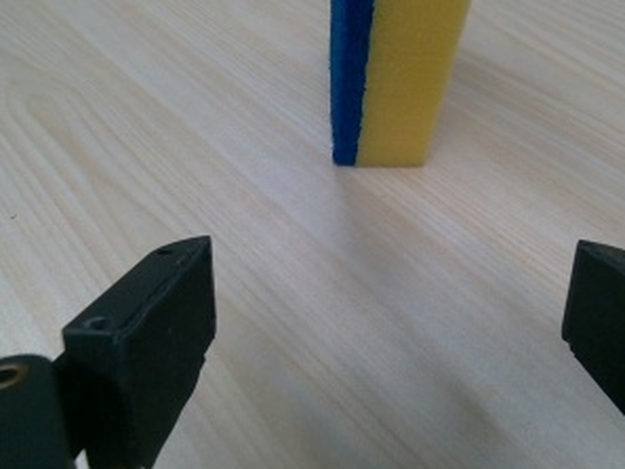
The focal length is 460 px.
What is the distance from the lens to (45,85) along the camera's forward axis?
0.197 meters

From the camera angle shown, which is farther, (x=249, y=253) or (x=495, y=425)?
(x=249, y=253)

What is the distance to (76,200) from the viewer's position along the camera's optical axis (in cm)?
16.4

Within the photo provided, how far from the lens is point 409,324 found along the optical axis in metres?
0.136

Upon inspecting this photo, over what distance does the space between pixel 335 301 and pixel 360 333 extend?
0.50 inches

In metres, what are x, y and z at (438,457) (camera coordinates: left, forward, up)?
(-0.033, 0.117, -0.058)

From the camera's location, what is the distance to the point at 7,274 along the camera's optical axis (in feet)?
0.491

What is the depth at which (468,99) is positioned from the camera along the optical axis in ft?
0.613

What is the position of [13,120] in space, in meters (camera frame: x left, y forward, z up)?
(0.117, 0.186, 0.045)

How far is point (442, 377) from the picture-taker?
0.419ft

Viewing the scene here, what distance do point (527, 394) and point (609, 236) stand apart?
6.7 cm

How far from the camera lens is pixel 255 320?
0.139m

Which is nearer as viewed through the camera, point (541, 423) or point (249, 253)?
point (541, 423)

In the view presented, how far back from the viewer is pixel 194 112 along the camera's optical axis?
0.186m

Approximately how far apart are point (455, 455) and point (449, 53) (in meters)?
0.109

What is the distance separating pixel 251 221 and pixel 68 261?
5.9cm
